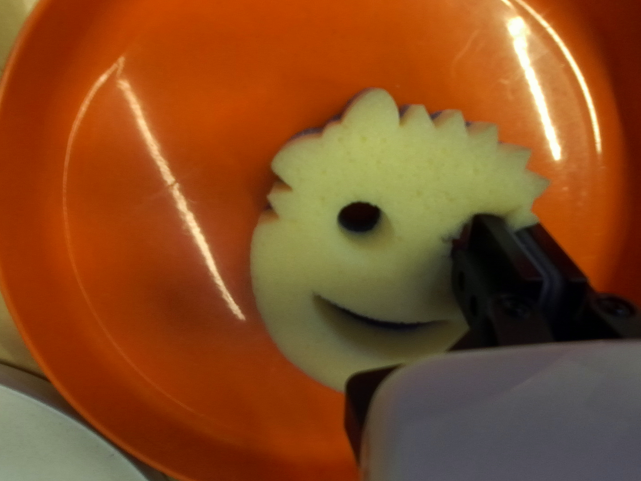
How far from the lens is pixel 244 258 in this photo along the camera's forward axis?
0.196m

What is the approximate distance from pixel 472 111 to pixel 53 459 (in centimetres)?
25.0

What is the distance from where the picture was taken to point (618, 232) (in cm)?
19.1

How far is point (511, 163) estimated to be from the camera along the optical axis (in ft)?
0.462

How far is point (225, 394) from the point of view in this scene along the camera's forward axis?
218 mm

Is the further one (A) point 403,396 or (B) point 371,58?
(B) point 371,58

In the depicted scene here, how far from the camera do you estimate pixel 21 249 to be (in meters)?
0.180

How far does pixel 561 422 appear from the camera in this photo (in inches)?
2.61

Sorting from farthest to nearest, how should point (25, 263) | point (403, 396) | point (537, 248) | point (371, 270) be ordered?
point (25, 263) > point (371, 270) > point (537, 248) > point (403, 396)

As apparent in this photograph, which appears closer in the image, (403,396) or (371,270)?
(403,396)

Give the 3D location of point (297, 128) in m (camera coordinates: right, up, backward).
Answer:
(-0.009, 0.042, -0.179)

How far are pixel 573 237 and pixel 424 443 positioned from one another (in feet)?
0.524

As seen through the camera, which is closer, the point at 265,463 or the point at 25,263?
the point at 25,263

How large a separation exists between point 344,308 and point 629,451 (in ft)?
0.385

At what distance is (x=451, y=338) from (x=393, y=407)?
4.11 inches

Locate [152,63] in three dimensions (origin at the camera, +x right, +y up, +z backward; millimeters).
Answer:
(-60, 63, -169)

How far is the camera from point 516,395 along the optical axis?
70 millimetres

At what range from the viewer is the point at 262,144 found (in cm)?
18.0

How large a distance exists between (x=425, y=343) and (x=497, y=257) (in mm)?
51

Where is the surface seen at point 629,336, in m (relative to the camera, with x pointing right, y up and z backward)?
(0.066, -0.020, -0.101)

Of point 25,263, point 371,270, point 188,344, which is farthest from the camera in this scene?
point 188,344

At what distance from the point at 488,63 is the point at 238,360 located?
15.8 centimetres

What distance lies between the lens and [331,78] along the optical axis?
173 millimetres
